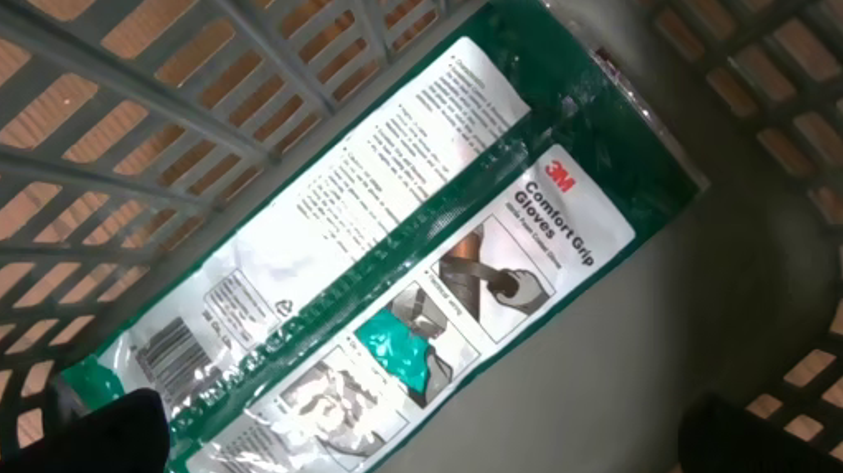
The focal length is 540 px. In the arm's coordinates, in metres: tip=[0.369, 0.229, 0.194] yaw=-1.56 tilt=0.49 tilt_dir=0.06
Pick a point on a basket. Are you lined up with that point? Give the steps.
Basket: pixel (129, 71)
Spot straight below the gripper: (423, 315)
Error right in the picture ≈ -0.078 m
Error up in the picture ≈ 0.078 m
Picture right, in the arm's axes = (cos(yaw), sin(yaw)) = (cos(-1.56), sin(-1.56)) = (0.011, -1.000)
Picture up, in the arm's axes = (-sin(yaw), cos(yaw)) = (1.000, 0.011)
Move = error right · picture right + error up · picture up = -0.078 · (0.011, -1.000) + 0.078 · (1.000, 0.011) = (0.077, 0.079) m
New position = tip + move = (0.369, 0.229) + (0.077, 0.079) = (0.446, 0.308) m
Distance to move = √(0.077² + 0.079²) = 0.110 m
Lined up (within 0.02 m)? 0.110 ≥ 0.02, so no
